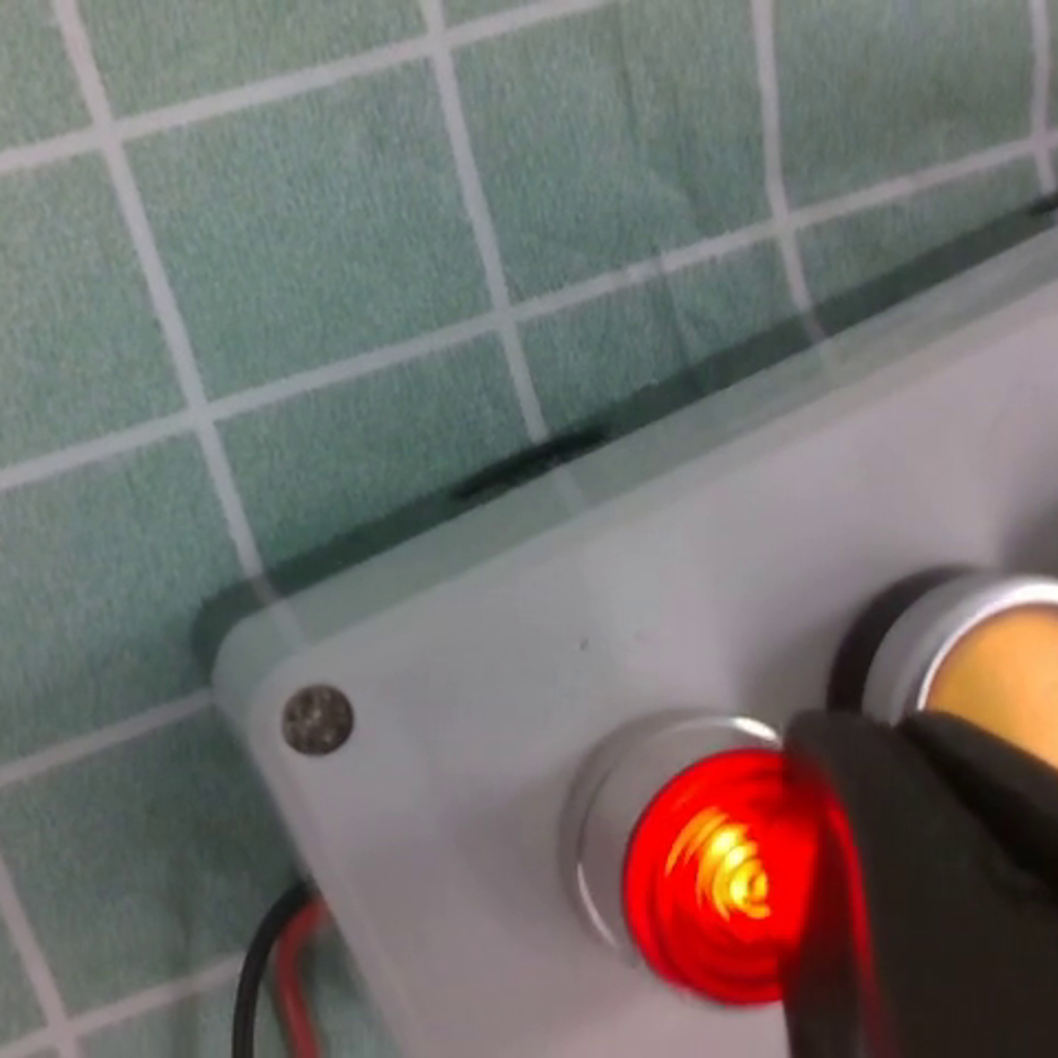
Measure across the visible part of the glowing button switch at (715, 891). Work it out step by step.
Real span ≈ 2.1 cm
Edge pixels: (695, 992), (744, 750)
Apparent span = sqrt((744 - 695)^2 + (992 - 750)^2) = 247 px
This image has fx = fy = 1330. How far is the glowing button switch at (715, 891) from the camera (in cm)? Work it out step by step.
Distance from the camera = focal length * real span / apparent span = 1330 * 2.1 / 247 = 11.3 cm
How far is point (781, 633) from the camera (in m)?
0.129
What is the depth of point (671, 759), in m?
0.119
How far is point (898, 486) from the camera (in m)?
0.129
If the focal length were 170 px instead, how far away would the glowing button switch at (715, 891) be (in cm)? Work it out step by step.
Distance from the camera = focal length * real span / apparent span = 170 * 2.1 / 247 = 1.4 cm
